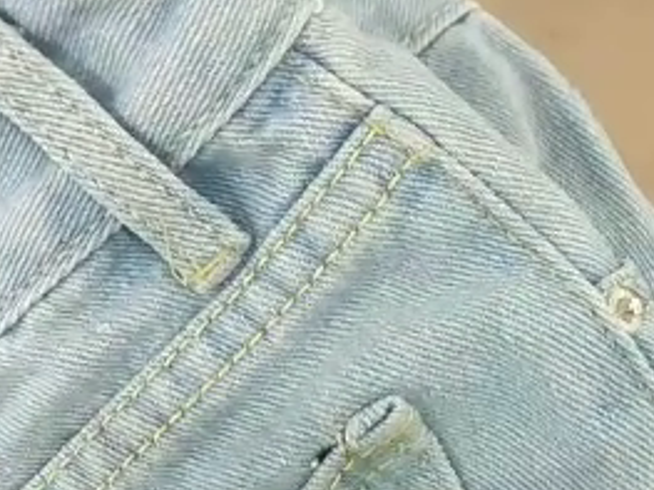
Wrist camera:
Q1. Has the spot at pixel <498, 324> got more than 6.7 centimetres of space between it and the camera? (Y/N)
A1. Y

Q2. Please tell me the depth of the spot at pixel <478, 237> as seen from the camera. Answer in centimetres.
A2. 12.7 centimetres

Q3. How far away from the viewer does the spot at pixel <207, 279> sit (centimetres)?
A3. 13.3 centimetres

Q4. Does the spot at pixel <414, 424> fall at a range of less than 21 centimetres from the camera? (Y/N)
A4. Y

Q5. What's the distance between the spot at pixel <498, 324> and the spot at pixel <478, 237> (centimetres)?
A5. 1.3 centimetres

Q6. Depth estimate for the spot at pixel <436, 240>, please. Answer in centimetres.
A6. 12.8 centimetres

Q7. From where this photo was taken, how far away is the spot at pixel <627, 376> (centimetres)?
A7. 12.6 centimetres

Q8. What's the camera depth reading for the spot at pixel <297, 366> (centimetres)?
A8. 13.0 centimetres

